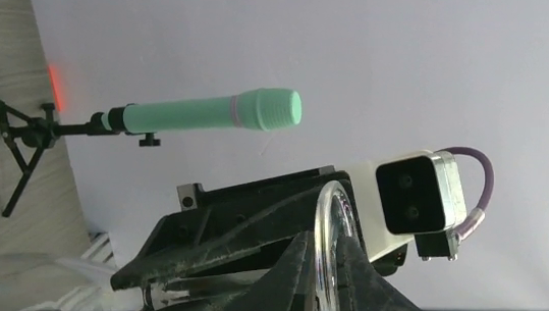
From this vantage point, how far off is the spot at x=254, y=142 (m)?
0.768 m
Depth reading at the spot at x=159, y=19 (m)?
0.734 m
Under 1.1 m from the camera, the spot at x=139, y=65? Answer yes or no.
yes
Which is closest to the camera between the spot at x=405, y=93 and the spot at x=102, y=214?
the spot at x=405, y=93
